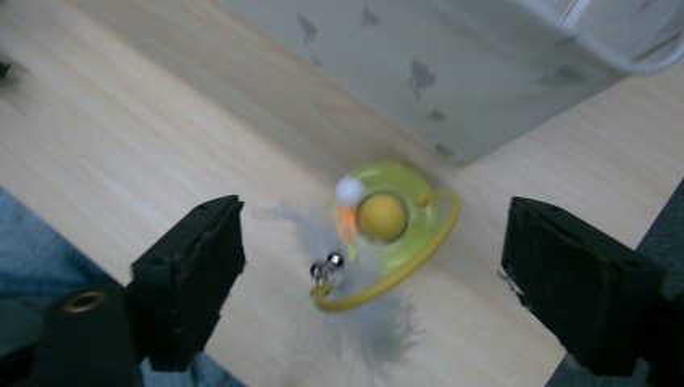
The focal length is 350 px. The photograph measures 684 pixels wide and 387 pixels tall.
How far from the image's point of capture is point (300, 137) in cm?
32.5

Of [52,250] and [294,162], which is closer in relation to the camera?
[294,162]

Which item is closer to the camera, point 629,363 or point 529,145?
point 629,363

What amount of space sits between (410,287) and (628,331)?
0.25 meters

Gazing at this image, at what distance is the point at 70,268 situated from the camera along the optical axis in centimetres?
37.0

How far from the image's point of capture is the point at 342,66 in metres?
0.27

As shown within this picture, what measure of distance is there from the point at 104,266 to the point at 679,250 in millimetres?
1258

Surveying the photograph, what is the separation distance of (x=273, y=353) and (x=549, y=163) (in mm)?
295

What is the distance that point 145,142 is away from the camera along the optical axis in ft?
1.10

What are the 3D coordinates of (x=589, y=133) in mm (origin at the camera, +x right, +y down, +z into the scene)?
(220, -53, 308)

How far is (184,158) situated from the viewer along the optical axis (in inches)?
13.02

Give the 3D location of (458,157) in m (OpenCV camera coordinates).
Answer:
(0.098, -0.030, 0.291)

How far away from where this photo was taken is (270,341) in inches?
12.16

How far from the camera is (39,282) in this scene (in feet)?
1.16

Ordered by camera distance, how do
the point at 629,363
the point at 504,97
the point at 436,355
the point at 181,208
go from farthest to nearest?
the point at 181,208 > the point at 436,355 > the point at 504,97 > the point at 629,363

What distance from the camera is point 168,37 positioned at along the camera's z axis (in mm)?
344

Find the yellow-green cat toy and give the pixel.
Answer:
(386,234)

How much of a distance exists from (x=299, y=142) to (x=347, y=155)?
4.7 centimetres
